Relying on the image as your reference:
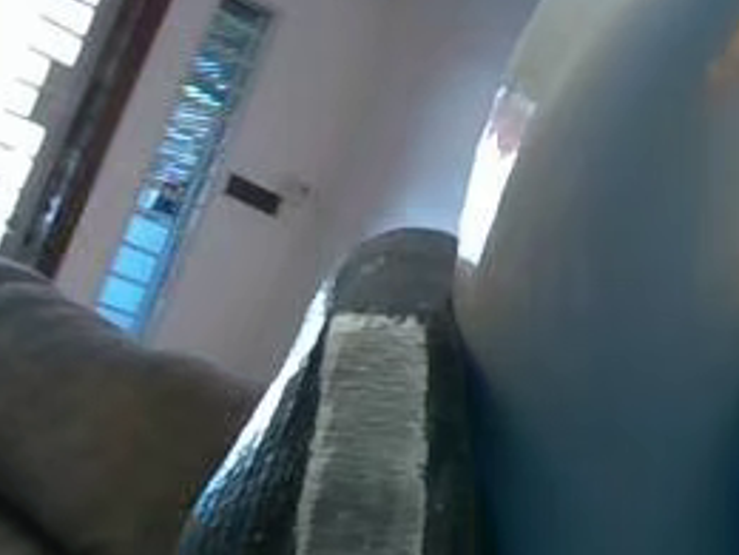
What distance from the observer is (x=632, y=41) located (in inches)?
2.44

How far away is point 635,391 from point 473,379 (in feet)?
0.039

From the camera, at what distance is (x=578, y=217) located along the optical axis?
0.227 feet

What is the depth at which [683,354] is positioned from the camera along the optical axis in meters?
0.069

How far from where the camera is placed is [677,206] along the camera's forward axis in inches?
2.64

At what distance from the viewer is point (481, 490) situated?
0.073m

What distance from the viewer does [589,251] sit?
6.8 centimetres

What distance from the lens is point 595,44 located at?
0.064m

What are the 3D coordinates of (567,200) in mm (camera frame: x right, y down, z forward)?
(12, -5, 70)

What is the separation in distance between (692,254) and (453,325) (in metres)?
0.019

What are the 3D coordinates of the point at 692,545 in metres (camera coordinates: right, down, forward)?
(0.022, 0.018, 0.078)

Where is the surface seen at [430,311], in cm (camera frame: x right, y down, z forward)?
(0.4, 0.2, 7.6)

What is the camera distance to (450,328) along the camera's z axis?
0.263 feet

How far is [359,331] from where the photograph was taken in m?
0.084
